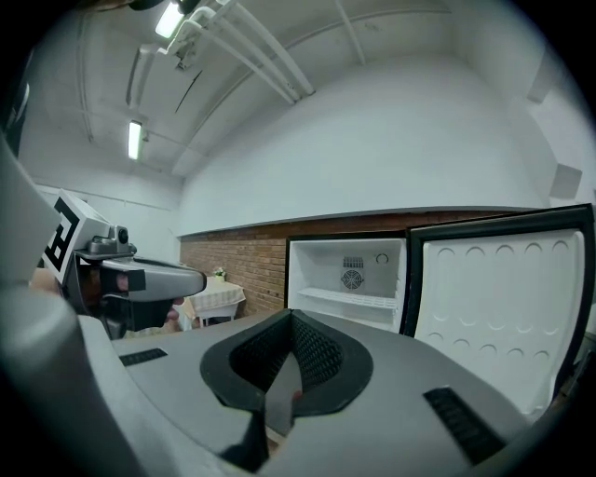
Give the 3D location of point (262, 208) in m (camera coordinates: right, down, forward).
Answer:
(-0.319, -0.281, 1.241)

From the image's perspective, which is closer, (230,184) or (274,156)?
(274,156)

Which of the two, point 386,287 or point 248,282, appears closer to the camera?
point 386,287

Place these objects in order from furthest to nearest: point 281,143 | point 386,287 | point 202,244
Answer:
point 202,244 → point 281,143 → point 386,287

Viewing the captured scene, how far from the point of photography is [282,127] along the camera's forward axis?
48.61 inches

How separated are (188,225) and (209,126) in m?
1.871

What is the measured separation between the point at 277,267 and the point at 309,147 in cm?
107.7

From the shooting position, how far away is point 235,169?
1.598 m

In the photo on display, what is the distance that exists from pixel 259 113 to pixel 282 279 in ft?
7.171

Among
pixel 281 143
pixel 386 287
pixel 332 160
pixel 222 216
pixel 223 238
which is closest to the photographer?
pixel 386 287

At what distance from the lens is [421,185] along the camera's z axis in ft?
2.021

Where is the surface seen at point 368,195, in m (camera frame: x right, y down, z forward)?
(0.434, -0.268, 0.780)

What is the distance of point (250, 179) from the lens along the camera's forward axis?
138.3 centimetres

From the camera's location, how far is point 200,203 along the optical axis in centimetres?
209.7

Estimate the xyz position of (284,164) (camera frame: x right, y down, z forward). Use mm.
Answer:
(-112, -662, 1153)

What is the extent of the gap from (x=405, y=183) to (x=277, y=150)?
1137mm

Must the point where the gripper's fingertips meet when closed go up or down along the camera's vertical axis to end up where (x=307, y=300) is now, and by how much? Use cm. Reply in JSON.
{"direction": "down", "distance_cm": 22.7}

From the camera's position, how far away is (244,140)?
160.1cm

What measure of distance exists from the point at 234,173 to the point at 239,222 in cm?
70.4

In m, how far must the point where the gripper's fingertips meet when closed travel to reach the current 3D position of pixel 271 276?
1.227

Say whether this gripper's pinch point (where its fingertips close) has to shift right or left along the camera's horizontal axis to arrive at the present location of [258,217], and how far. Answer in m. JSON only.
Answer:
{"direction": "left", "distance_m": 0.349}

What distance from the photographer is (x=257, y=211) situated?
1270 millimetres

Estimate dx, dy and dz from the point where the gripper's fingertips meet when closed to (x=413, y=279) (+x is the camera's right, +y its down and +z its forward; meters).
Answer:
(0.269, 0.037, 0.151)

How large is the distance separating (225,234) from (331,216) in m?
1.493

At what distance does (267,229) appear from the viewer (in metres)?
1.367

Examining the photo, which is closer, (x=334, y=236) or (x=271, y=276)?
(x=334, y=236)

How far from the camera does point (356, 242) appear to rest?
40.8cm
